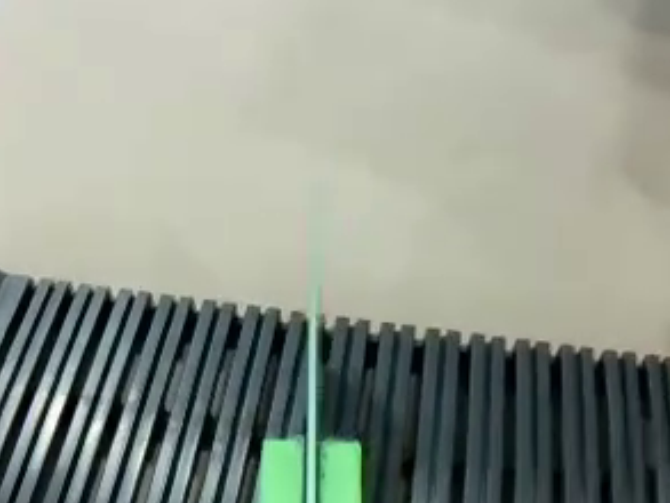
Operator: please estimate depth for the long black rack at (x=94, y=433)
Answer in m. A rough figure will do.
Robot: Close to 0.25 m.
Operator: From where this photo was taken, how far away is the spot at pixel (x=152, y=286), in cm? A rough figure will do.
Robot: Depth: 32 cm.
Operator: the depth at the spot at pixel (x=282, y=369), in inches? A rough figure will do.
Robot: Looks like 11 in.
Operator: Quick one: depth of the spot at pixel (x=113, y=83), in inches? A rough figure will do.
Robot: Roughly 16 in from the viewpoint.
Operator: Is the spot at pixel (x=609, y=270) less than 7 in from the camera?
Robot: No.
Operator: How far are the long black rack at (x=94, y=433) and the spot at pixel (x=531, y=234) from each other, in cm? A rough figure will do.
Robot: Straight line: 20 cm.
